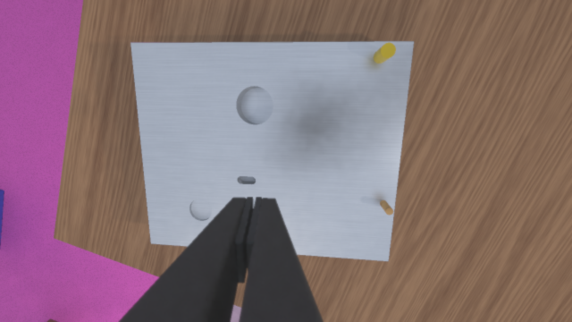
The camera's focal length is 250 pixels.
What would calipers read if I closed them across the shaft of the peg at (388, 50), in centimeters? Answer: 1 cm
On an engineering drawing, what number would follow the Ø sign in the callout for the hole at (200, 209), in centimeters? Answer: 2 cm
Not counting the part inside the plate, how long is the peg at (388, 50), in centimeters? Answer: 2 cm
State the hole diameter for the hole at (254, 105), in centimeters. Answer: 3 cm
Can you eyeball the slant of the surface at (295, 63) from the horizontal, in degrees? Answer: 0°
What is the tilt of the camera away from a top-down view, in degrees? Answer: 13°
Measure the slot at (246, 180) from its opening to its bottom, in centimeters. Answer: 1 cm
